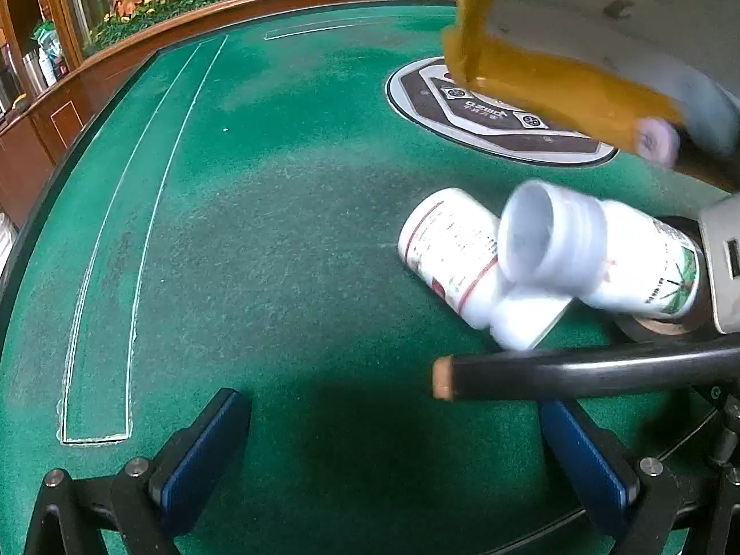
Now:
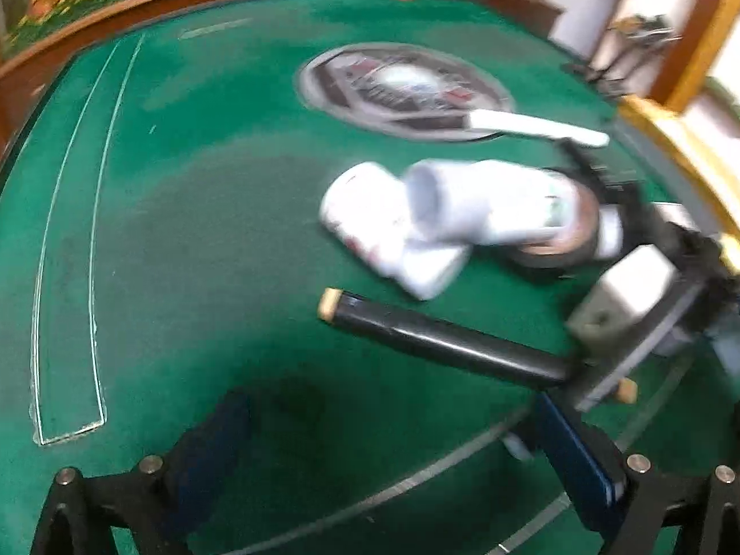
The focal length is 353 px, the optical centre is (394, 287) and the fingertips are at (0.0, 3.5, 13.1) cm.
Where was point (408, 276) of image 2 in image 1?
[504, 330]
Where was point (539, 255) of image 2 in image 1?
[655, 333]
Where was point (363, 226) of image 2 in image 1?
[451, 262]
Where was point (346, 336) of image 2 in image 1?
[412, 393]
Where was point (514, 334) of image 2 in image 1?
[617, 422]
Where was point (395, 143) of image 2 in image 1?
[489, 162]
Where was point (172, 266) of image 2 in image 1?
[225, 281]
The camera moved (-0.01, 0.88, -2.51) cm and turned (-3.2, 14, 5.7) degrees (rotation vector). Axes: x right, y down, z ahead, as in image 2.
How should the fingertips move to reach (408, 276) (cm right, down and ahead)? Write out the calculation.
Same point in image 1: (504, 330)
Lens distortion: small
With the camera's turn undone = (504, 330) rotated by (3.2, -14, -5.7) degrees = (417, 302)
Parallax in y = 302 - 276 = 26 px
Pixels from centre = 302 - 287 = 15 px
Depth = (focal length * move down - pixels from centre * move ahead) / parallax = (353 * 0.88 - 15 * (-2.51)) / 26 = (310.64 - (-37.65)) / 26 = 348.29 / 26 = 13.4 cm
Right of the camera = (x - centre x) * depth / focal length = (408 - 394) * 13.4 / 353 = 0.5 cm
Down from the camera = (y - centre y) * depth / focal length = (276 - 287) * 13.4 / 353 = -0.4 cm
From the fingertips = (right, down, depth) - fingertips = (0.5, -0.4, 13.4) - (0.0, 3.5, 13.1) = (0.5, -3.9, 0.3) cm
Would the fingertips close on that exact spot? no
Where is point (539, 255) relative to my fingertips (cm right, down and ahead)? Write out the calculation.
Same point in image 1: (655, 333)
Lens distortion: too large to triangulate
Estimated depth ~ 14.8 cm
Right of the camera ~ 6.5 cm
Down from the camera ~ -1.4 cm
From the fingertips = (right, down, depth) - fingertips = (6.5, -1.4, 14.8) - (0.0, 3.5, 13.1) = (6.5, -4.9, 1.7) cm
Would the fingertips close on that exact spot? no
